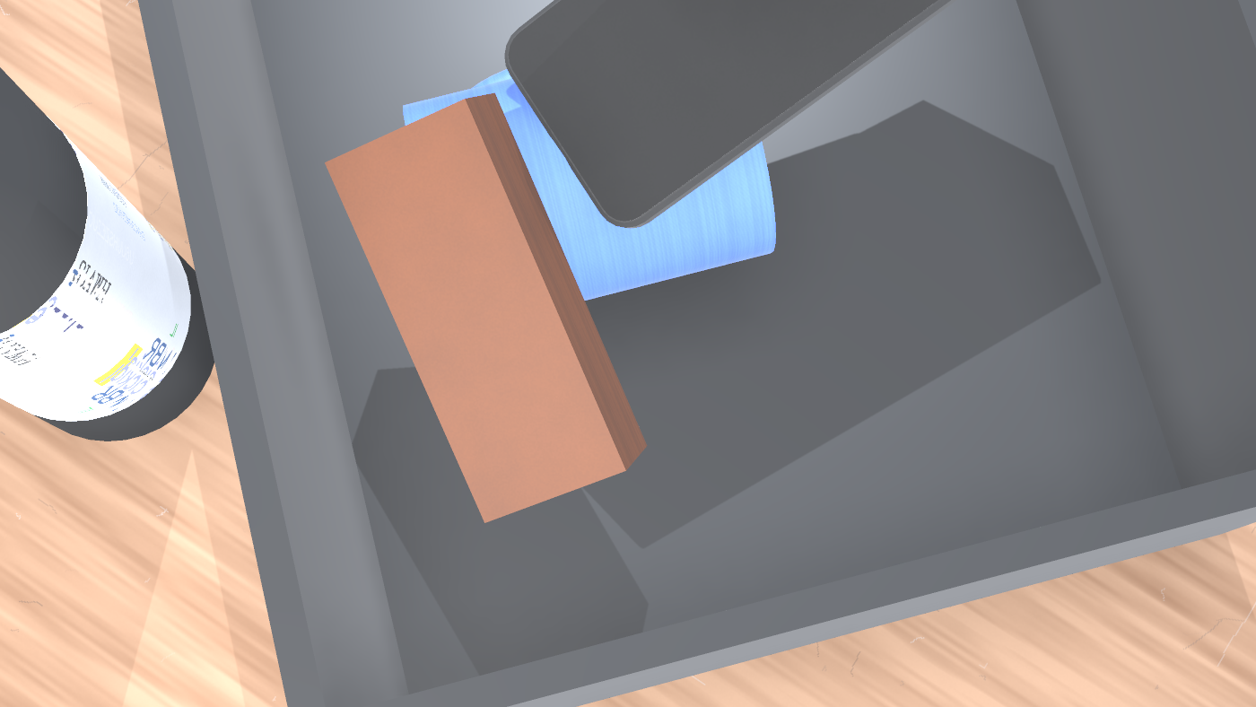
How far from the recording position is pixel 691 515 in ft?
1.953

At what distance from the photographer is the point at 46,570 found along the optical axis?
595 millimetres

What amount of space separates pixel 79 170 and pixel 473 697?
184mm

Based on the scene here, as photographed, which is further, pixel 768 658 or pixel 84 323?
pixel 768 658

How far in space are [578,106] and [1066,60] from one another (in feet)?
0.615

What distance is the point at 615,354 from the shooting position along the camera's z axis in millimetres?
608

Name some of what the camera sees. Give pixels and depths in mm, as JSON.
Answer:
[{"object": "block", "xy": [488, 307], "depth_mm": 504}]

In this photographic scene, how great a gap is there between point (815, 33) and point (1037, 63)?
0.156 m

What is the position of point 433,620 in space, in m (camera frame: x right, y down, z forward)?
(-0.068, 0.093, 0.588)

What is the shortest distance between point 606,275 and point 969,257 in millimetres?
146

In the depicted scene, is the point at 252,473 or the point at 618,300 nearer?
the point at 252,473

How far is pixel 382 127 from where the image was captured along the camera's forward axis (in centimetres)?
62.8

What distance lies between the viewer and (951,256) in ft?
2.020

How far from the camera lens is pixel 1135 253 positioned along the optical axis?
0.582m

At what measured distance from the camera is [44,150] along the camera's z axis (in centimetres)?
43.6

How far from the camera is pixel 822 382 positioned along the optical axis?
1.986ft

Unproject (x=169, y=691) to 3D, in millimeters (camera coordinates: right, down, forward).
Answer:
(-160, 118, 586)

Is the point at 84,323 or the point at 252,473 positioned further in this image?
the point at 84,323
